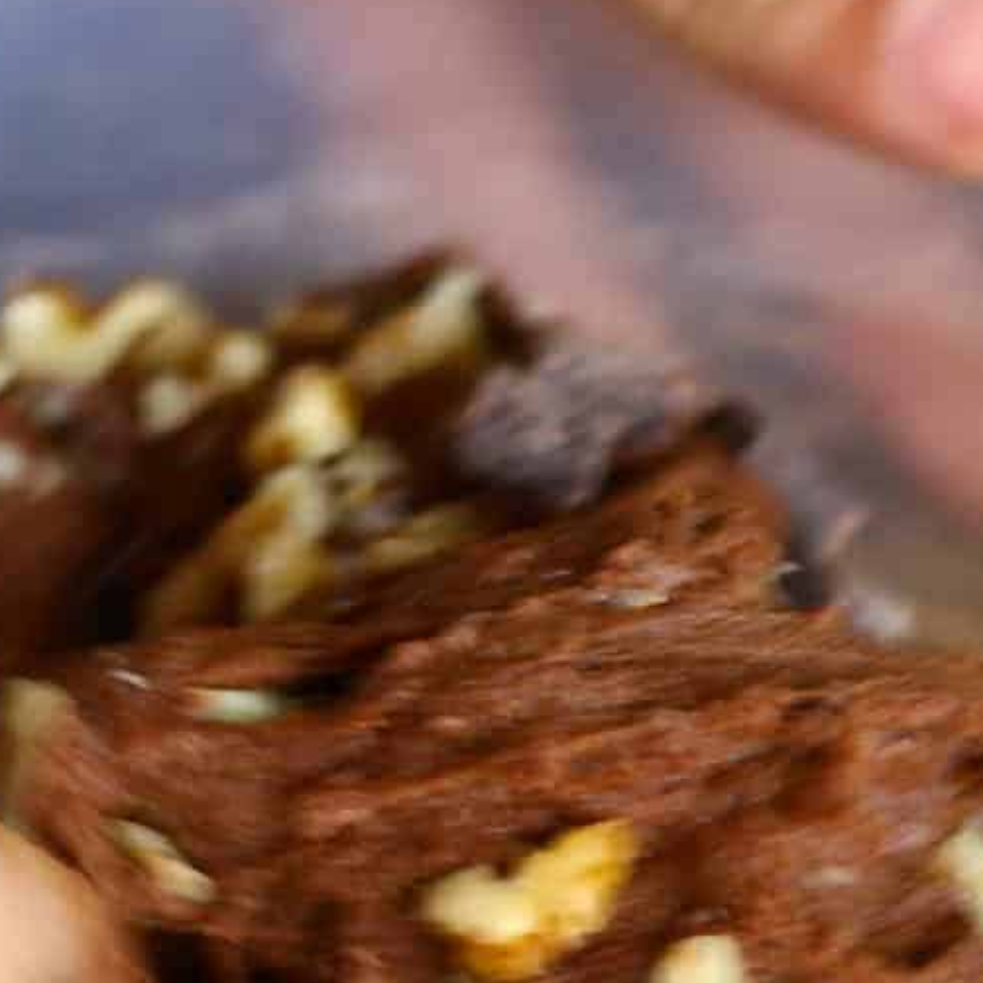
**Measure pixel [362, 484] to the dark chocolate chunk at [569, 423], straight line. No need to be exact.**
2 cm

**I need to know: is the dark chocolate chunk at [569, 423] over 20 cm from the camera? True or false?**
true

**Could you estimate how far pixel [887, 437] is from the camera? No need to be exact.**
Looks like 40 cm.

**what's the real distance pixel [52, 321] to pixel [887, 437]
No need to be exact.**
Looks like 8 cm.

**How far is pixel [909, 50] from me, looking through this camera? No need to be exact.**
Its depth is about 35 cm.

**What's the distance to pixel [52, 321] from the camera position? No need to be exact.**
Roughly 39 cm from the viewpoint.

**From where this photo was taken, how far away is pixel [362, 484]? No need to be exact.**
37 cm.

